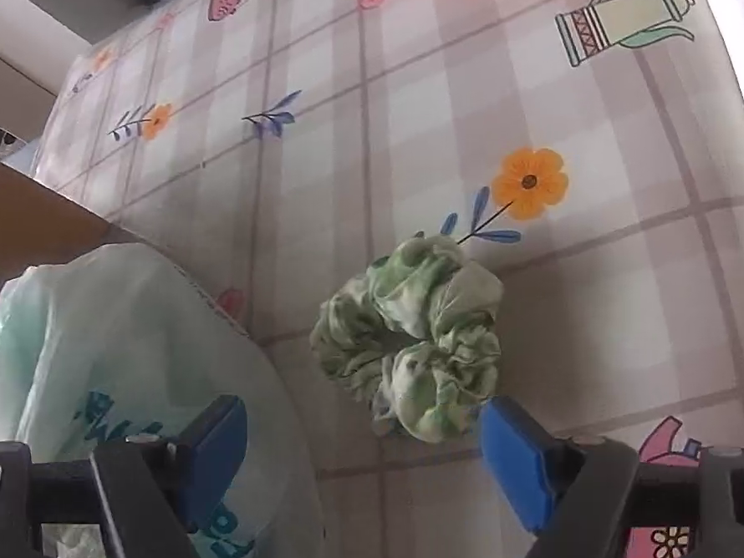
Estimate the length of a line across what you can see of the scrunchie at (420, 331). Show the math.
Physical size ≈ 7.7 cm
Edges: (359, 401), (496, 276)
Apparent size = √((496 - 359)² + (401 - 276)²) = 185 px
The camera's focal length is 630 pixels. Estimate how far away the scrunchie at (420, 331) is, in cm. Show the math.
Distance = focal length · physical size / apparent size = 630 · 7.7 / 185 = 26.2 cm
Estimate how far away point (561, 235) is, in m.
0.252
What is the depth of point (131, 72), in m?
0.577
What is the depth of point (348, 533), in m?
0.253
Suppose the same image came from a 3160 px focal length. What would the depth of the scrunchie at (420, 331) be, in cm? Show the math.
Distance = focal length · physical size / apparent size = 3160 · 7.7 / 185 = 131.5 cm
